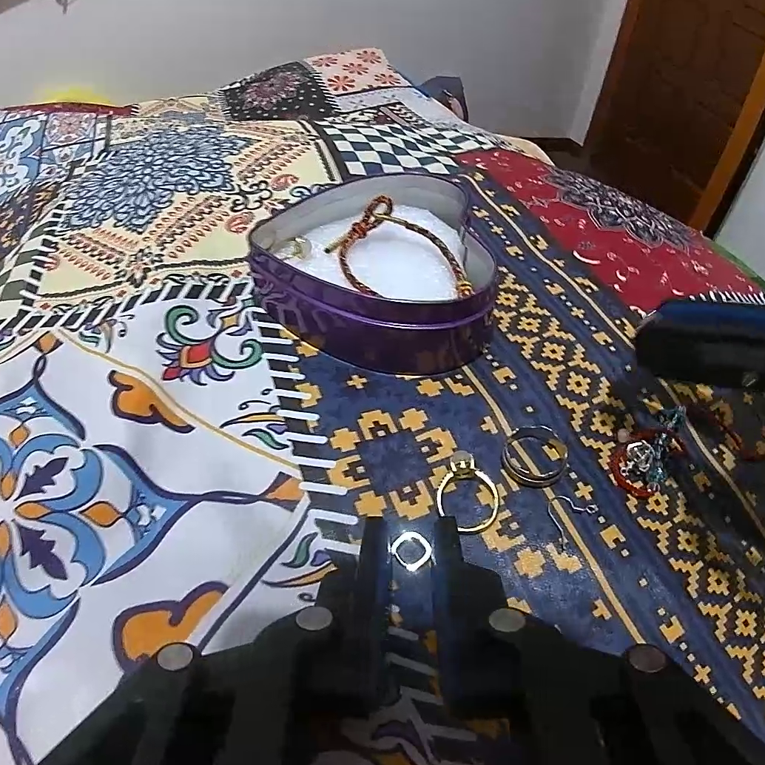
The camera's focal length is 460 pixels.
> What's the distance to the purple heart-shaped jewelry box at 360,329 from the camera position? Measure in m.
roughly 0.153 metres
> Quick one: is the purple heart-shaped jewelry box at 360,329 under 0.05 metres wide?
nope
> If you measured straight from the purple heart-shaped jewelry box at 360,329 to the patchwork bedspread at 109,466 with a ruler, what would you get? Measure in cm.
roughly 9.4 centimetres
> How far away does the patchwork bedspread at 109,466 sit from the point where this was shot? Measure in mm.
roughly 114 millimetres
